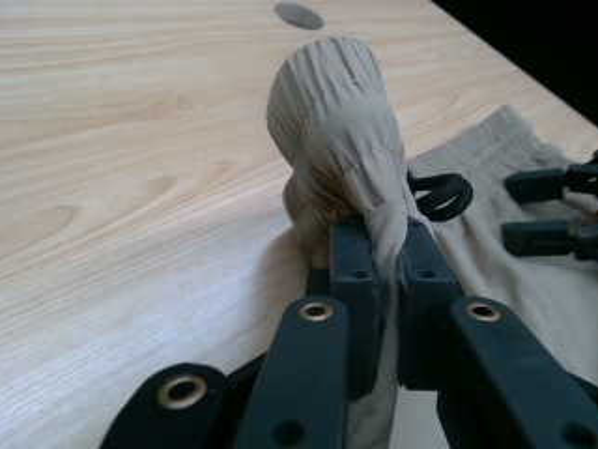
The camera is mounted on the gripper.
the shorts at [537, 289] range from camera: 23.6 centimetres
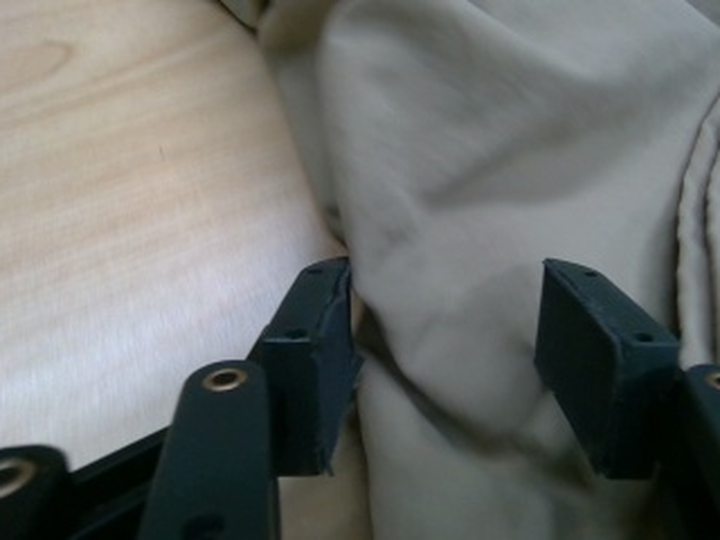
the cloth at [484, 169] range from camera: 12.0 centimetres
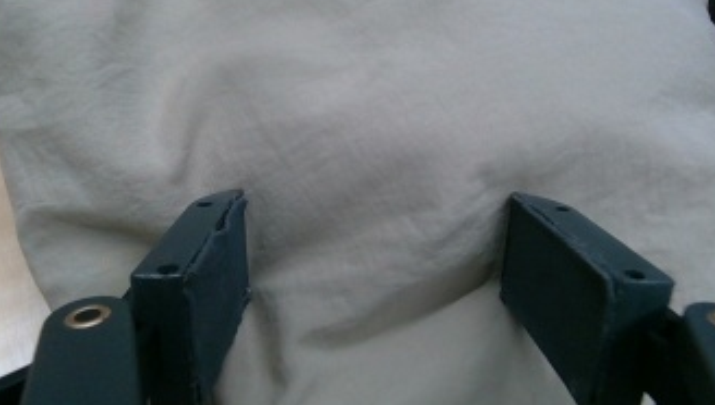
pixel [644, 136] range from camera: 11.1 centimetres
